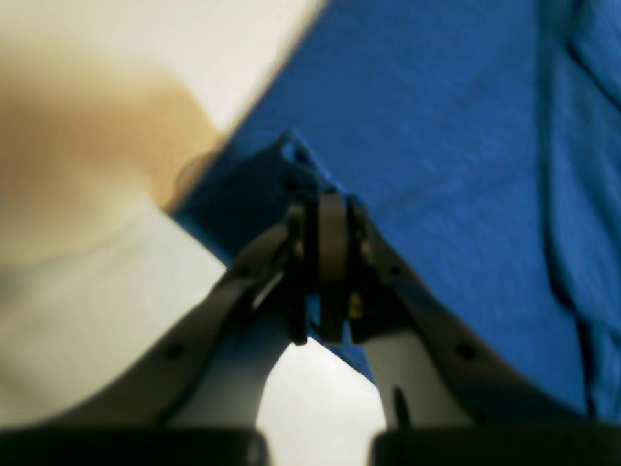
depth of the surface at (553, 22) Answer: That's 236mm.
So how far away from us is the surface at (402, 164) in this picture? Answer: I'd estimate 207mm.
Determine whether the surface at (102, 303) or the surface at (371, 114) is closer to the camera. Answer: That's the surface at (102, 303).
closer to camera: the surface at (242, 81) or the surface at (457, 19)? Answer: The surface at (242, 81).
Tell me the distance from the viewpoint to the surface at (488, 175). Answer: I'd say 228mm.
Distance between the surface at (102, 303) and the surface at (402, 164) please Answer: About 173mm, straight-line.
